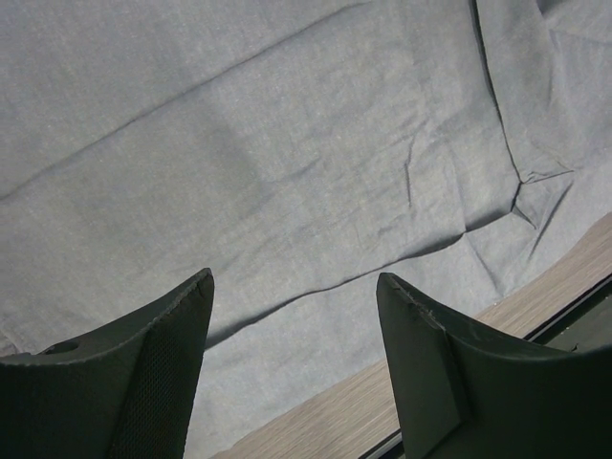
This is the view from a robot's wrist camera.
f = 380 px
### Tell me the distance from the viewpoint to the spot at 112,416. Measure in millimetres. Return JSON.
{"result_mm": 68}

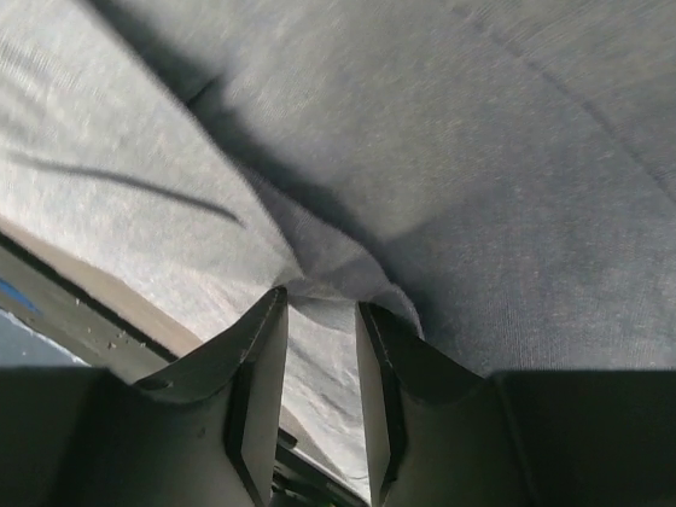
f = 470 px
### Tell me the distance from the viewpoint to the spot at 395,262. Measure in millimetres. Return JSON.
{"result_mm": 139}

